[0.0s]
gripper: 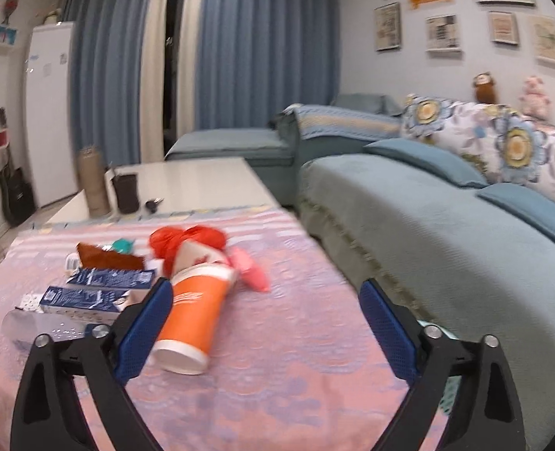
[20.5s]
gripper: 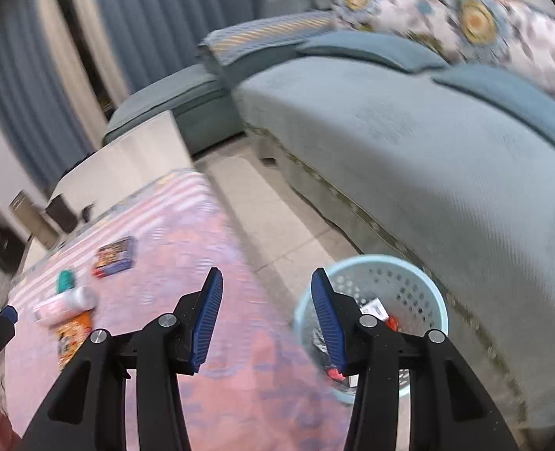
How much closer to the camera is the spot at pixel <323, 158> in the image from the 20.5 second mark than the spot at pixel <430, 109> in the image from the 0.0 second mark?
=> 37.3 cm
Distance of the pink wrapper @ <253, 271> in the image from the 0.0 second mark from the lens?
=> 29.8 cm
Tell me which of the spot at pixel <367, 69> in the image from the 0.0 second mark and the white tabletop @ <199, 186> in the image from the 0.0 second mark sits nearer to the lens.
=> the white tabletop @ <199, 186> in the image from the 0.0 second mark
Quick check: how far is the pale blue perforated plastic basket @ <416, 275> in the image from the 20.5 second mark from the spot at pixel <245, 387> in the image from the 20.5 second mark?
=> 34.6 cm
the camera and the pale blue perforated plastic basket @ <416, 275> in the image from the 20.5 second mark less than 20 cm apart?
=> no
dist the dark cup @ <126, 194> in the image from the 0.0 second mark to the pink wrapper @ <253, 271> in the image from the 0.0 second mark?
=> 42.9 cm
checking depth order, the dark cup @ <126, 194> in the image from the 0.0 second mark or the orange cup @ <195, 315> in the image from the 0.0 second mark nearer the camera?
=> the orange cup
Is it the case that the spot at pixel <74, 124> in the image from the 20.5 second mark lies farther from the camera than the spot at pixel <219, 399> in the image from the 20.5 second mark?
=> yes
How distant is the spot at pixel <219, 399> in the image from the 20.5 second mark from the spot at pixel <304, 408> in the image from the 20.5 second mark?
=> 8.6 cm
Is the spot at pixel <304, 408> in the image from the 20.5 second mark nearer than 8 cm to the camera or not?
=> no
